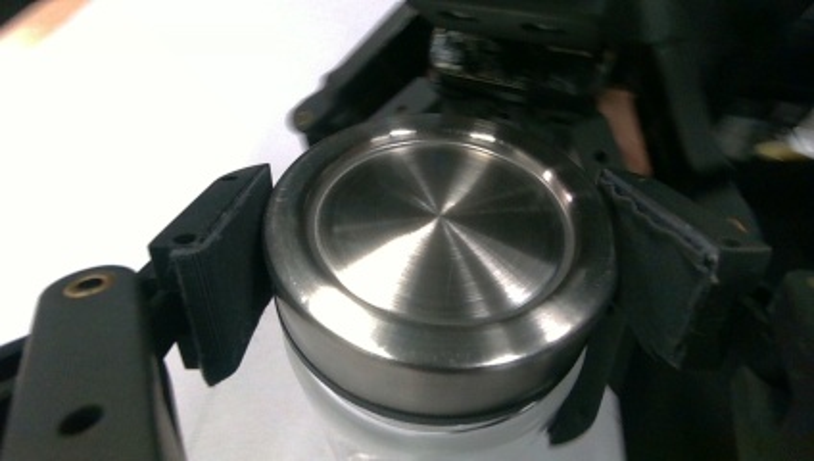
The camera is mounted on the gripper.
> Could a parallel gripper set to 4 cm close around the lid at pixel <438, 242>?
no
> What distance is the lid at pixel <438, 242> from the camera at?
about 8.1 cm
